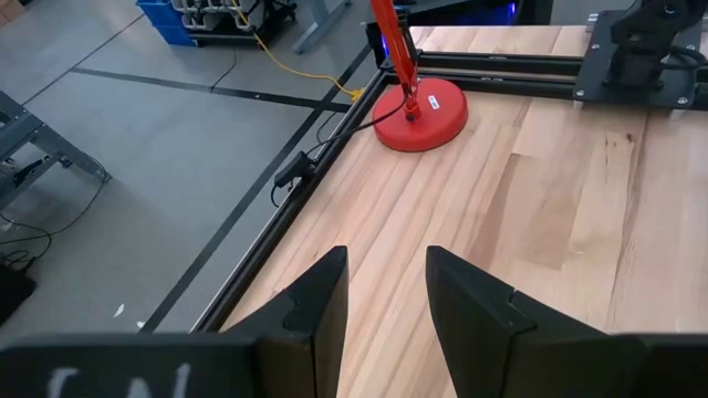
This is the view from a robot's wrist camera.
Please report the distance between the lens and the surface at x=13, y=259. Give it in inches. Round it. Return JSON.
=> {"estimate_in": 84}
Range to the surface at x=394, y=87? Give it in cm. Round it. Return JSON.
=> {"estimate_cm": 64}
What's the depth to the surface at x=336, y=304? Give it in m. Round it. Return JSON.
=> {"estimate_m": 0.08}
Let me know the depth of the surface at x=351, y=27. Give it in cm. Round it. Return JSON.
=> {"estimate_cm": 270}
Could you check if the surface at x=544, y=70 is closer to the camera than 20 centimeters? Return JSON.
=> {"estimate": false}
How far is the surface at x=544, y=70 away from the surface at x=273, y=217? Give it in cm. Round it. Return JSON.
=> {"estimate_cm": 47}
